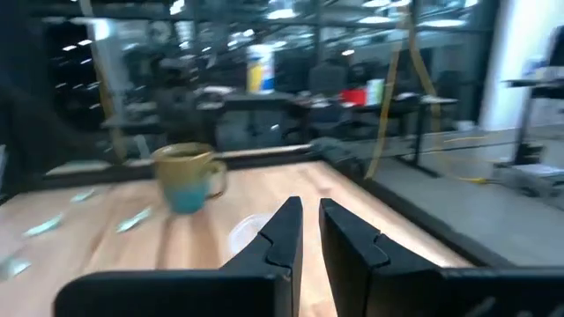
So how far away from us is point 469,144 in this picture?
4.04 m from the camera.
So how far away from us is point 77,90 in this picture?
3.10 m from the camera.
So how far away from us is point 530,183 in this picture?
2.78 m from the camera.
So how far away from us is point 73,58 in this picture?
3.01 m from the camera.
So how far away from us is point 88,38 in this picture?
2.99 m from the camera.
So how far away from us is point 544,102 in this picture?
3.02 m from the camera.
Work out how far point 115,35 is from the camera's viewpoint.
About 2.95 m from the camera.
